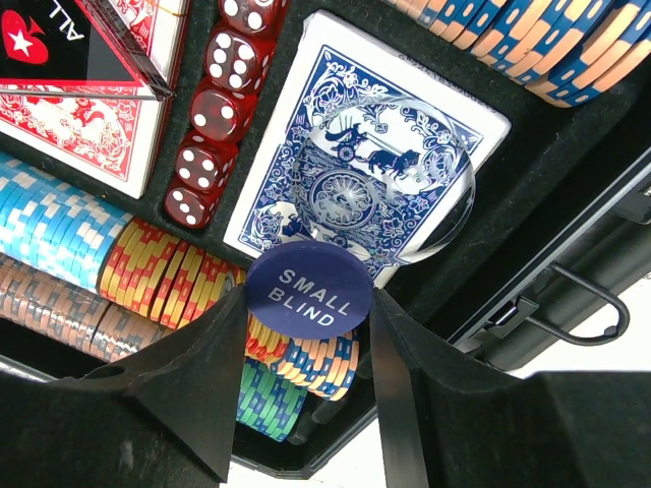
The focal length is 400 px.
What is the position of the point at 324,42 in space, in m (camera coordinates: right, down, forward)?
(-0.001, -0.058, 0.111)

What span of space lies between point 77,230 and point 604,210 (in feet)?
0.570

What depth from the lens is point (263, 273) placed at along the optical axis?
136mm

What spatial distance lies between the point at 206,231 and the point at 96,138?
2.03 inches

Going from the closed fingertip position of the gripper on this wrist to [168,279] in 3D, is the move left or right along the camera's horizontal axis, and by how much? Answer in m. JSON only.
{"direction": "left", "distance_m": 0.056}

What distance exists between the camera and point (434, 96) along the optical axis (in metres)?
0.113

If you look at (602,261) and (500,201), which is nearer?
(500,201)

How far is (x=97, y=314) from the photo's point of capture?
0.589ft

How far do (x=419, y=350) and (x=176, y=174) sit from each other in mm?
114

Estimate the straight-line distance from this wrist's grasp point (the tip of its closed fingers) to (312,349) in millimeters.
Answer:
28

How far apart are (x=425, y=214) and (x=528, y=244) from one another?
1.28 inches

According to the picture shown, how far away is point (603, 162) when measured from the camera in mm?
98

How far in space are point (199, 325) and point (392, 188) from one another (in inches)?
2.81

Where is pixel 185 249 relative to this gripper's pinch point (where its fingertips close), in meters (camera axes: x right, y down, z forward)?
(-0.052, -0.018, 0.013)

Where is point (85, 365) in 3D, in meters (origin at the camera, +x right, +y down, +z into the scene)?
(-0.124, 0.060, 0.202)

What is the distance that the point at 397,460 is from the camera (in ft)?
0.283

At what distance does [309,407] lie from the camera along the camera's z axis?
0.195m

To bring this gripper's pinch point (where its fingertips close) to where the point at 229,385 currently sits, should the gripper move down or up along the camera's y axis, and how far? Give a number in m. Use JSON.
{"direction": "down", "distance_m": 0.019}

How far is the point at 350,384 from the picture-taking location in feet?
0.545

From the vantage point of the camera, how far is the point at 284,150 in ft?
0.432

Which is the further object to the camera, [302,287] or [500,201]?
[302,287]

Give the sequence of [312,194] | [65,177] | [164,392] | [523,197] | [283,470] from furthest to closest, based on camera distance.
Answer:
[283,470], [65,177], [312,194], [523,197], [164,392]

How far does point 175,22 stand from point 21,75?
5.6 cm

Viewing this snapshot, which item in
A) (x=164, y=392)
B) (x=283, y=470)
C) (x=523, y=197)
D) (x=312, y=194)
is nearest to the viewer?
(x=164, y=392)

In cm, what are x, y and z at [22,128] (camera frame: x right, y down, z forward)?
(-11.4, -4.5, 14.7)

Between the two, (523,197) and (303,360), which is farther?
(303,360)

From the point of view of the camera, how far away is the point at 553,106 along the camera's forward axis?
0.106 m
